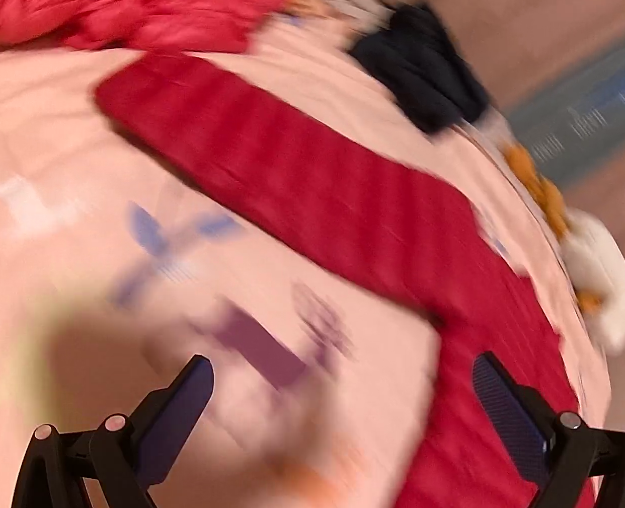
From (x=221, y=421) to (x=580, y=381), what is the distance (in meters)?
0.78

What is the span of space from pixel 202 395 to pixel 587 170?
1559mm

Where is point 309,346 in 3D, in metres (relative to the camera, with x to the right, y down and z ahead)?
(-0.002, 0.052, 0.170)

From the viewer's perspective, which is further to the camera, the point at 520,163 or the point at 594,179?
the point at 594,179

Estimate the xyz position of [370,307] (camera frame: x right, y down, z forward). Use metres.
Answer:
(0.041, 0.038, 0.214)

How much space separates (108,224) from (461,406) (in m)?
0.26

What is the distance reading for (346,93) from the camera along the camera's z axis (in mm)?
384

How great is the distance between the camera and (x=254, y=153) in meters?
0.21

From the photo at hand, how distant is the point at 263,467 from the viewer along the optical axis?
0.12m

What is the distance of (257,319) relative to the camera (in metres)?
0.16

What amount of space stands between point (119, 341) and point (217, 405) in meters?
0.05

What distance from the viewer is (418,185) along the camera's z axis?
0.29m

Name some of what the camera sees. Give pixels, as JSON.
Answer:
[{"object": "bedspread", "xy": [21, 152]}]

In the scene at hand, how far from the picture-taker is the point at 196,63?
0.696 ft

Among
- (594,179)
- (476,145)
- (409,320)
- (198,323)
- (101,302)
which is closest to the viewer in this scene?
(101,302)

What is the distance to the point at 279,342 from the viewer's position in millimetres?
161

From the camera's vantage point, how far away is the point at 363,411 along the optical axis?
0.544ft

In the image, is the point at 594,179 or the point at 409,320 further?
the point at 594,179
